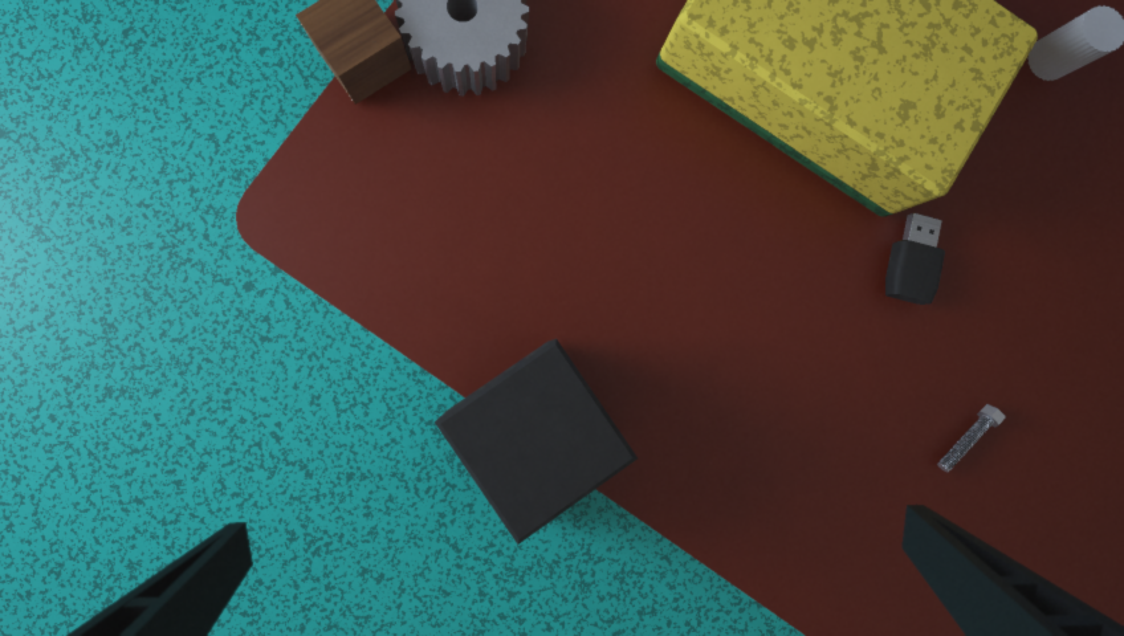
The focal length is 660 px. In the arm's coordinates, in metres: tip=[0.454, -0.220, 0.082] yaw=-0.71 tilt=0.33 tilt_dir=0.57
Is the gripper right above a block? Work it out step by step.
Block: at (536, 440)
Going straight down, the gripper lands at: (539, 444)
Gap right in the image ≈ -0.001 m
Gap up in the image ≈ 0.001 m
Image right, in the arm's axes = (cos(yaw), sin(yaw)) = (cos(-0.71), sin(-0.71)) = (0.758, -0.652)
Image up, in the arm's axes = (-sin(yaw), cos(yaw)) = (0.652, 0.758)
Move = gap right × image right + gap up × image up = -0.001 × (0.758, -0.652) + 0.001 × (0.652, 0.758) = (0.000, 0.001) m
Target = tip + move = (0.454, -0.220) + (0.000, 0.001) = (0.454, -0.219) m
Length of the move = √(0.000² + 0.001²) = 0.001 m
Lined up (within 0.02 m)? 0.001 < 0.02, so yes
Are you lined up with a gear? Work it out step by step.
Gear: at (467, 44)
Going straight down, the gripper lands at: (539, 444)
Gap right in the image ≈ -0.021 m
Gap up in the image ≈ 0.138 m
Image right, in the arm's axes = (cos(yaw), sin(yaw)) = (cos(-0.71), sin(-0.71)) = (0.758, -0.652)
Image up, in the arm's axes = (-sin(yaw), cos(yaw)) = (0.652, 0.758)
Move = gap right × image right + gap up × image up = -0.021 × (0.758, -0.652) + 0.138 × (0.652, 0.758) = (0.074, 0.118) m
Target = tip + move = (0.454, -0.220) + (0.074, 0.118) = (0.528, -0.102) m
Length of the move = √(0.074² + 0.118²) = 0.139 m
Lined up (within 0.02 m)? 0.139 ≥ 0.02, so no
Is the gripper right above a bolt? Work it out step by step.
Bolt: at (972, 436)
Going straight down, the gripper lands at: (539, 444)
Gap right in the image ≈ 0.171 m
Gap up in the image ≈ -0.009 m
Image right, in the arm's axes = (cos(yaw), sin(yaw)) = (cos(-0.71), sin(-0.71)) = (0.758, -0.652)
Image up, in the arm's axes = (-sin(yaw), cos(yaw)) = (0.652, 0.758)
Move = gap right × image right + gap up × image up = 0.171 × (0.758, -0.652) + (-0.009) × (0.652, 0.758) = (0.124, -0.118) m
Target = tip + move = (0.454, -0.220) + (0.124, -0.118) = (0.578, -0.338) m
Length of the move = √(0.124² + (-0.118)²) = 0.171 m
Lined up (within 0.02 m)? 0.171 ≥ 0.02, so no
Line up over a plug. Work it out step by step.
Plug: at (916, 261)
Going straight down, the gripper lands at: (539, 444)
Gap right in the image ≈ 0.150 m
Gap up in the image ≈ 0.060 m
Image right, in the arm's axes = (cos(yaw), sin(yaw)) = (cos(-0.71), sin(-0.71)) = (0.758, -0.652)
Image up, in the arm's axes = (-sin(yaw), cos(yaw)) = (0.652, 0.758)
Move = gap right × image right + gap up × image up = 0.150 × (0.758, -0.652) + 0.060 × (0.652, 0.758) = (0.153, -0.052) m
Target = tip + move = (0.454, -0.220) + (0.153, -0.052) = (0.607, -0.272) m
Length of the move = √(0.153² + (-0.052)²) = 0.162 m
Lined up to begin with (within 0.02 m)? 0.162 ≥ 0.02, so no
